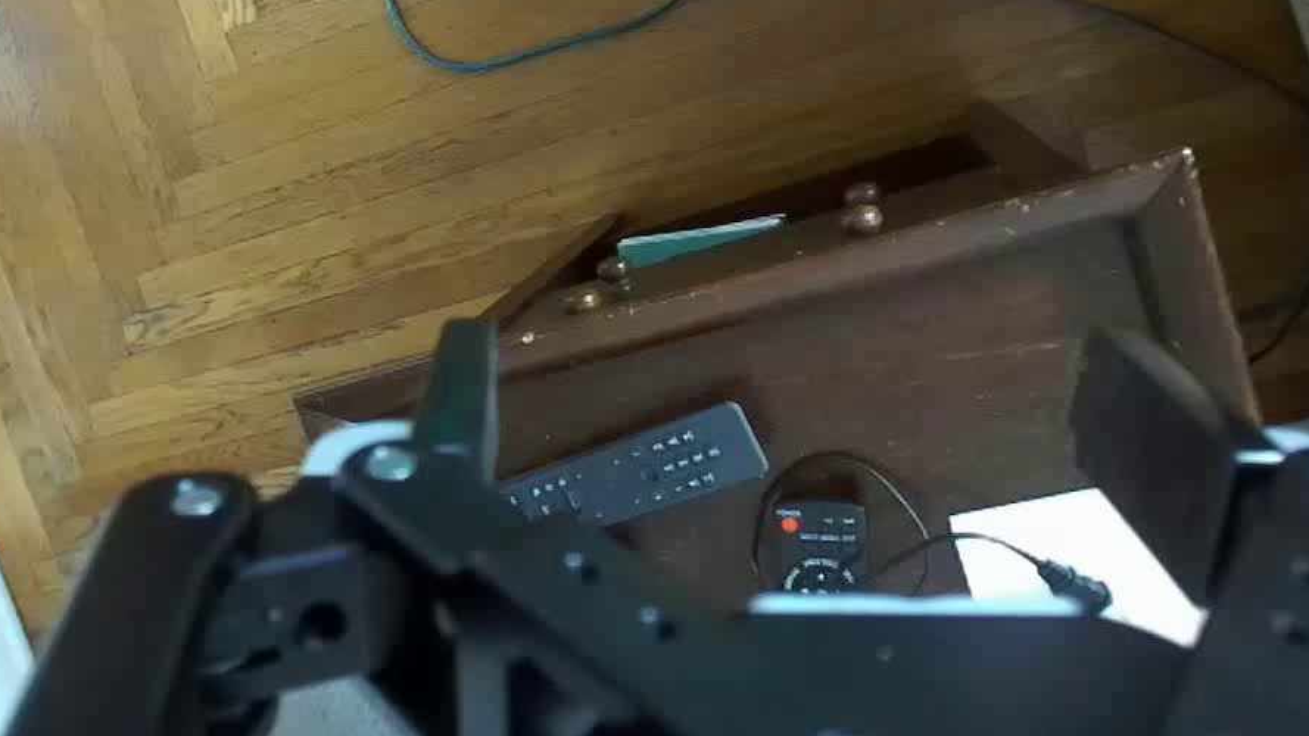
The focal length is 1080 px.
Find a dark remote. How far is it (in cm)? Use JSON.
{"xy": [678, 462], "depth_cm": 60.4}
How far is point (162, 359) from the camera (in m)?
1.546
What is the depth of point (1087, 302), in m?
0.555
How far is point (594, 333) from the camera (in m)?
0.612
